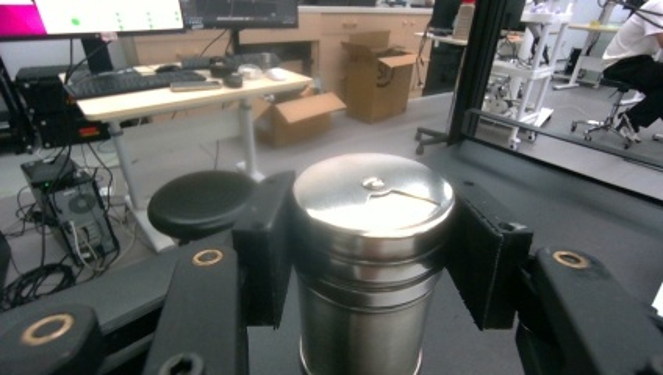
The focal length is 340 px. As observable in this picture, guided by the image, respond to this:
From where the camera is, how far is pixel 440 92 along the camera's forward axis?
345.6 cm

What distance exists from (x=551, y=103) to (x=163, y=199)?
3739 millimetres

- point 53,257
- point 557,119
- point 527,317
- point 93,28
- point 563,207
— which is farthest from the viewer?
point 557,119

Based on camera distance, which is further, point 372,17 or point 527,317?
point 372,17

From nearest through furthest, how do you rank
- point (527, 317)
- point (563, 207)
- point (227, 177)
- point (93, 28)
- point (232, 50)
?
point (527, 317)
point (563, 207)
point (227, 177)
point (93, 28)
point (232, 50)

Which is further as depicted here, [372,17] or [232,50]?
[372,17]

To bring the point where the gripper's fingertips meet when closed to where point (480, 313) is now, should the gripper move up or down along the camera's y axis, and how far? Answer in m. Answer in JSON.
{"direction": "down", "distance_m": 0.021}

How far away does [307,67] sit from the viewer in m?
2.603

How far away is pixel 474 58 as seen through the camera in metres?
1.241

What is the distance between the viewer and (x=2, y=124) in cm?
202.7

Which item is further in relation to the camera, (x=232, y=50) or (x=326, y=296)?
(x=232, y=50)

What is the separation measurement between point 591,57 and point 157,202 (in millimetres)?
5198

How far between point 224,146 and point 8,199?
1114 mm

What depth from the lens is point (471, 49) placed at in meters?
1.239

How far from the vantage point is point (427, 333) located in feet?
0.531

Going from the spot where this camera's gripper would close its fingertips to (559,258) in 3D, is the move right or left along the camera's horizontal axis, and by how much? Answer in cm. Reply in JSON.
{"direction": "right", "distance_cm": 3.6}

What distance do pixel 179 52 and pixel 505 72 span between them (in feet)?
6.911

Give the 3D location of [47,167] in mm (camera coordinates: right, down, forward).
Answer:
(-1031, -74, 1220)

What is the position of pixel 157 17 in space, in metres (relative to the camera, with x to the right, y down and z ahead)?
(-0.646, -0.630, 1.244)

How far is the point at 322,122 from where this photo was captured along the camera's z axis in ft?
8.205

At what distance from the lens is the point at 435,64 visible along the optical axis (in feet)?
10.449

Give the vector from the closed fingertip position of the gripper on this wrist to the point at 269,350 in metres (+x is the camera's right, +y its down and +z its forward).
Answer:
(-0.037, 0.065, 0.037)

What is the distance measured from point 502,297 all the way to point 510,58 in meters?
2.887

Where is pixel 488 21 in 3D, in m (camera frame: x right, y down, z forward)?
(0.542, -0.581, 1.169)

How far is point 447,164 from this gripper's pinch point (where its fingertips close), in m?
0.242

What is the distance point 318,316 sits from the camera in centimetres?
8.0

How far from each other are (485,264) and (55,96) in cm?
268.9
